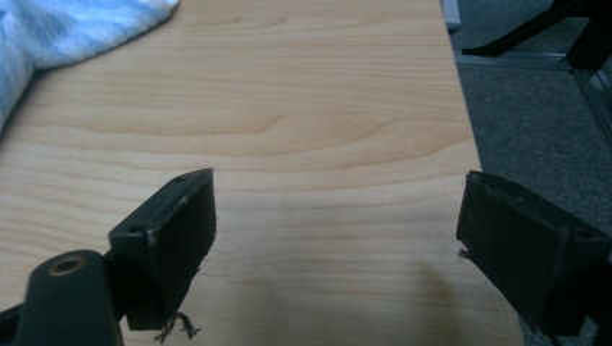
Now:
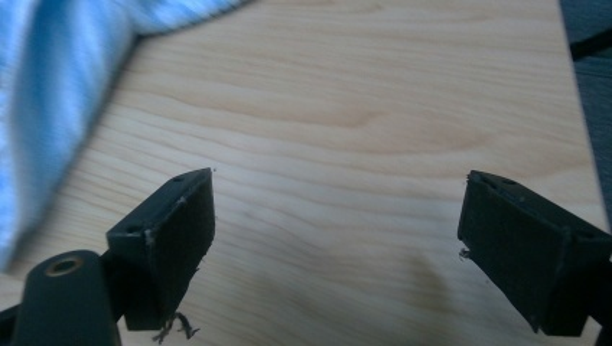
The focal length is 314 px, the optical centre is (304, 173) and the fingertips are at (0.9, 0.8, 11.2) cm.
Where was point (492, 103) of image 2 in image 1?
[387, 94]
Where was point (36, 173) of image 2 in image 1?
out of view
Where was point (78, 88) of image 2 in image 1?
out of view
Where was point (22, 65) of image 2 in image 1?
out of view
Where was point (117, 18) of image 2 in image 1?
[6, 51]
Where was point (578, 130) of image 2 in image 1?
[460, 109]
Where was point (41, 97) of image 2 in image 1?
out of view
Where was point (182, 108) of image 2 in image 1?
[87, 136]
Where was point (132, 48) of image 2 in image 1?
[30, 82]
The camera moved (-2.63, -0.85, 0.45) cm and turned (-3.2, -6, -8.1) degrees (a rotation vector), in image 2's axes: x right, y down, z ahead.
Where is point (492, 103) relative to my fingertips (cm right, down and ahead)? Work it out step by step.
Same point in image 1: (387, 94)
Lens distortion: small
Corrected for the turn = (387, 94) rotated by (3.2, 6, 8.1) degrees = (437, 87)
Disparity in x = 437 - 492 = -55 px
Pixels from centre = 437 - 304 = 133 px
Depth = (focal length * move right - pixels from centre * move ahead) / disparity = (314 * (-2.63) - 133 * 0.45) / (-55) = (-825.82 - 59.85) / (-55) = -885.67 / (-55) = 16.1 cm
Right of the camera = (x - centre x) * depth / focal length = (492 - 304) * 16.1 / 314 = 9.6 cm
Down from the camera = (y - centre y) * depth / focal length = (103 - 173) * 16.1 / 314 = -3.6 cm
From the fingertips = (right, down, depth) - fingertips = (9.6, -3.6, 16.1) - (0.9, 0.8, 11.2) = (8.7, -4.4, 4.9) cm
Between the fingers? no
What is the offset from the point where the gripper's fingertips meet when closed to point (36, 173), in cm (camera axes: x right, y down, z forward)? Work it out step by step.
Same point in image 1: out of view, so can't triangulate
Estimated depth: about 13.7 cm
Right of the camera = (x - centre x) * depth / focal length = (36 - 304) * 13.7 / 314 = -11.7 cm
Down from the camera = (y - centre y) * depth / focal length = (173 - 173) * 13.7 / 314 = 0.0 cm
From the fingertips = (right, down, depth) - fingertips = (-11.7, 0.0, 13.7) - (0.9, 0.8, 11.2) = (-12.6, -0.8, 2.5) cm
Between the fingers? no
